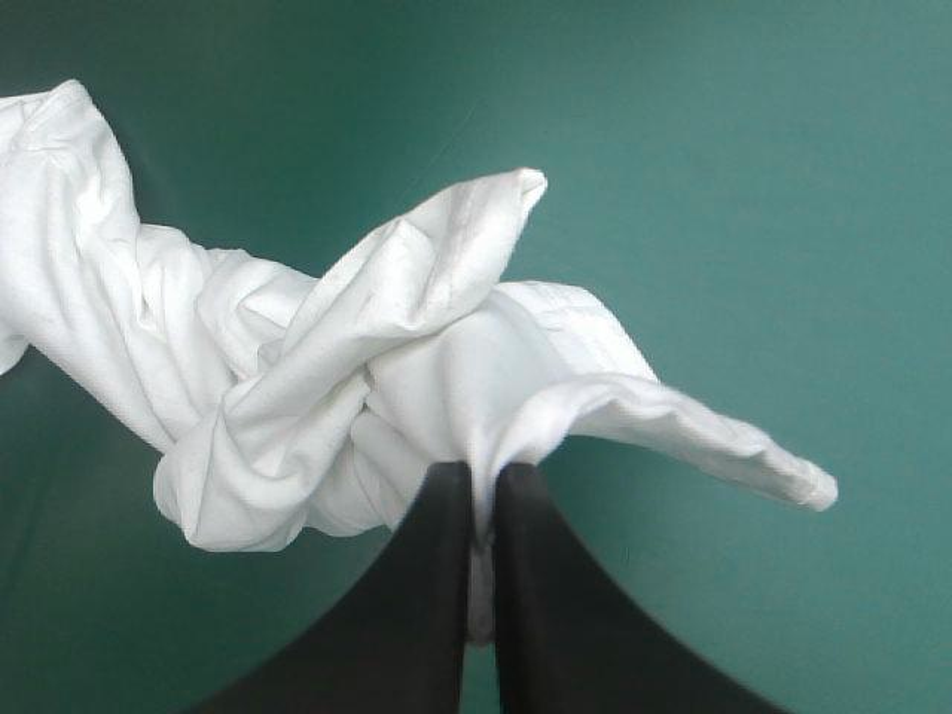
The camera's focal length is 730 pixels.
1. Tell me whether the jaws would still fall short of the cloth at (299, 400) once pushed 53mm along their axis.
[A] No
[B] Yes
[B]
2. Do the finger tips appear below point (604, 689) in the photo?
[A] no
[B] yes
[A]
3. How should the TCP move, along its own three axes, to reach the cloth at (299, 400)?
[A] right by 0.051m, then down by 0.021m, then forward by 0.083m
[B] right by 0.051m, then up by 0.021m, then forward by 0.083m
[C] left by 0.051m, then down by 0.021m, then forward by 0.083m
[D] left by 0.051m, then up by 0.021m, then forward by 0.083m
[C]
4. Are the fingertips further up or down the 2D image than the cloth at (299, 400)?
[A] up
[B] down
[B]
